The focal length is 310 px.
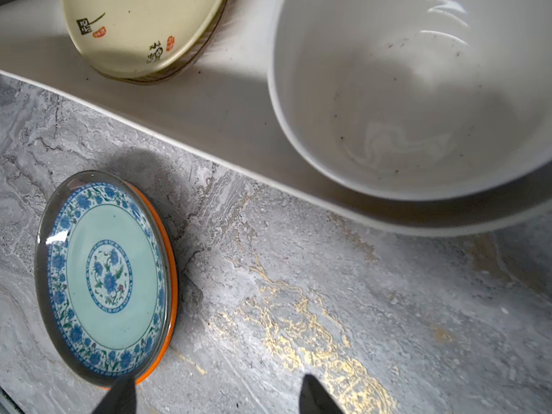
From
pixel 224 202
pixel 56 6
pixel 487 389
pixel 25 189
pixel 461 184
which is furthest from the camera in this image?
pixel 25 189

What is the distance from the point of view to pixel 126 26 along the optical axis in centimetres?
22.2

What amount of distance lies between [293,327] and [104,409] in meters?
0.135

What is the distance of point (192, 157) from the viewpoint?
0.218 m

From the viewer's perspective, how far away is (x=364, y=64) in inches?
6.90

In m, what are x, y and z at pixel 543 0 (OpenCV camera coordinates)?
(0.079, -0.058, 0.114)

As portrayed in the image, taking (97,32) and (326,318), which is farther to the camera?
(97,32)

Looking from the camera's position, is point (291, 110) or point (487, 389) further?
point (487, 389)

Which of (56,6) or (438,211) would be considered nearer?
(438,211)

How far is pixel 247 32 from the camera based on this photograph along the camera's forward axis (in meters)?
0.204

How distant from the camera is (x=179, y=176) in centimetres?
22.2

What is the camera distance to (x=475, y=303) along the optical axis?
0.546ft

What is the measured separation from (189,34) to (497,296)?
217 mm

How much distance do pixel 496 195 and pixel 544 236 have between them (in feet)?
0.261

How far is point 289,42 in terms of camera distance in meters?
0.113

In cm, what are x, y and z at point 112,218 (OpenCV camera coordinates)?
(-12.9, 0.8, 22.2)

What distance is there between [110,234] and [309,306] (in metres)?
0.159

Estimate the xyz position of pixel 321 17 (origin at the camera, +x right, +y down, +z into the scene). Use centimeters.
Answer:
(1.5, -6.7, 12.4)

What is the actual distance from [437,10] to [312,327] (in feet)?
0.517

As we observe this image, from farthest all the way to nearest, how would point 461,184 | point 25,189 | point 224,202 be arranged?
1. point 25,189
2. point 224,202
3. point 461,184

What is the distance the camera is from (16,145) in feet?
0.945

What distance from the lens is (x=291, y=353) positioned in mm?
192

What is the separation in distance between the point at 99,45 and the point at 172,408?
0.268 metres
